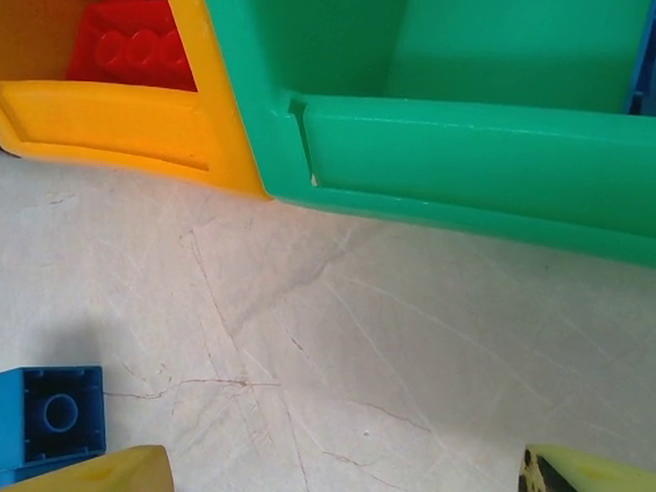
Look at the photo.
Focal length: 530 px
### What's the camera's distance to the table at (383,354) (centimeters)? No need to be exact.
15 centimeters.

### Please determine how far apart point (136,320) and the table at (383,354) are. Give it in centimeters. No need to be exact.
10 centimeters.

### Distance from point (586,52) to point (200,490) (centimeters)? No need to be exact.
17 centimeters.

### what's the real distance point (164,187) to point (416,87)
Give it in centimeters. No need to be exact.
10 centimeters.

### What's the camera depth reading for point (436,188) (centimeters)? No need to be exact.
11 centimeters.

